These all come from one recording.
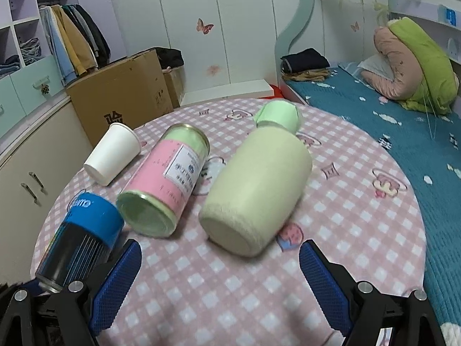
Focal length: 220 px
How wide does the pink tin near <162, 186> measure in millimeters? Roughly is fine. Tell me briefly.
62 millimeters wide.

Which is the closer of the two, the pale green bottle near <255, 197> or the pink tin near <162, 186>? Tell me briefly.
The closer one is the pale green bottle.

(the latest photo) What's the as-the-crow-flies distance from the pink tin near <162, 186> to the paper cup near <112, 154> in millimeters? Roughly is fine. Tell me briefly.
Roughly 160 millimeters.

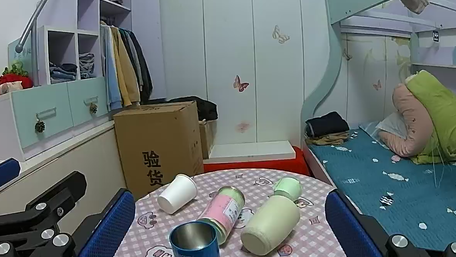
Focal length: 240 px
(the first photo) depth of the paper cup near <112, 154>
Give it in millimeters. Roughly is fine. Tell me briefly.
Looks like 307 millimeters.

